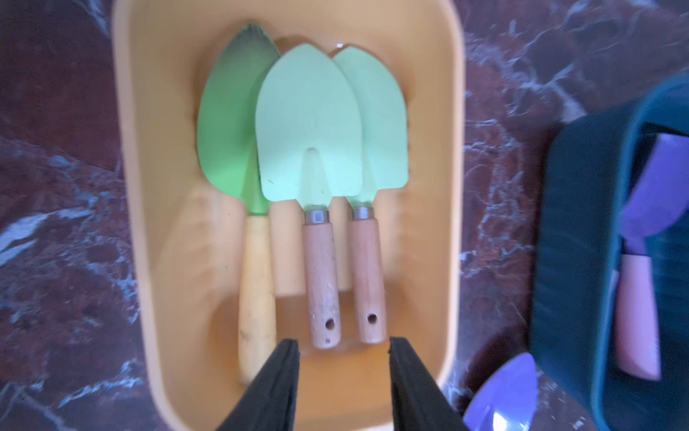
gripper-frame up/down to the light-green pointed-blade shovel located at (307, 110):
up by 7 cm
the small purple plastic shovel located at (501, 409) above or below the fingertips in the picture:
below
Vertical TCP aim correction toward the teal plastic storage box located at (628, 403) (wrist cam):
down
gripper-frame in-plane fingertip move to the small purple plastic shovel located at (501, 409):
right by 15 cm and down by 17 cm
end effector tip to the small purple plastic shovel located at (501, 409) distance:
23 cm
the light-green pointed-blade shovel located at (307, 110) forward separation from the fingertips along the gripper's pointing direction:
11 cm
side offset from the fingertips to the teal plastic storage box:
right by 25 cm
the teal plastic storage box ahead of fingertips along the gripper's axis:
5 cm
